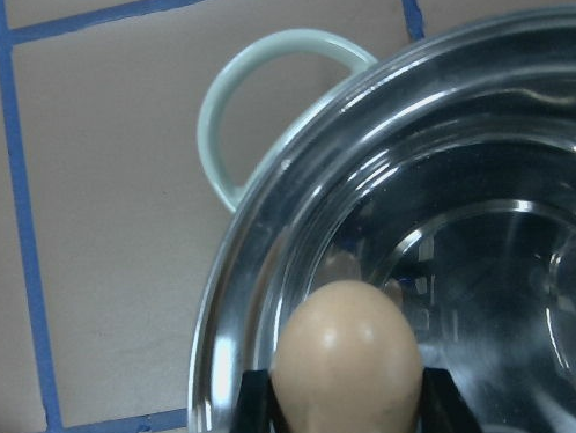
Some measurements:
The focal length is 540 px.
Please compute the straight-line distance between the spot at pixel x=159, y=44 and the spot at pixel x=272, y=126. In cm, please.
8.4 centimeters.
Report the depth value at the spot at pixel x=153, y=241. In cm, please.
31.0 centimeters.
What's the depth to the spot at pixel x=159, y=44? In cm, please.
31.5 centimeters.
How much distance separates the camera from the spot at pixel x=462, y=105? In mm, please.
187 millimeters.
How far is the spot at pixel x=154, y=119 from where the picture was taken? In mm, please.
313 millimeters.
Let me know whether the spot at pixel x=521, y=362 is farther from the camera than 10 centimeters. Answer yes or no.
Yes.
